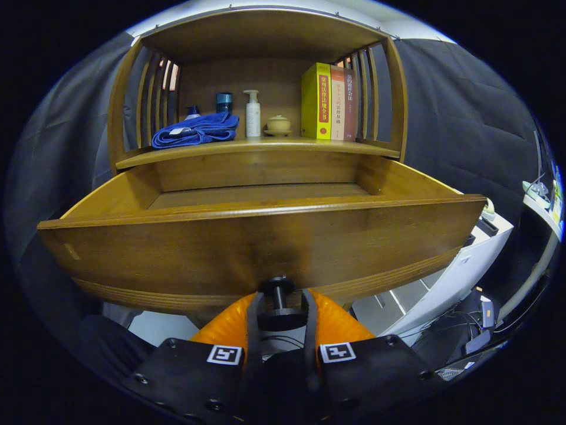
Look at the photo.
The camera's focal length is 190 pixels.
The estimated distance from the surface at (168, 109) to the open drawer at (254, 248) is 64.9 cm.
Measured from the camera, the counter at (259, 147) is 30.5 cm away.
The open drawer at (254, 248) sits 11.9 cm from the camera.
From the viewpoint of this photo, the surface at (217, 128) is 37.7 cm away.
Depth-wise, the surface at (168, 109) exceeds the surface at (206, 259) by 34.7 cm.
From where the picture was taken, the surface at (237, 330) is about 8.4 cm away.
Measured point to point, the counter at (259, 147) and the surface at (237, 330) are 29.6 cm apart.
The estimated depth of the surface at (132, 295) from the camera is 12.8 cm.
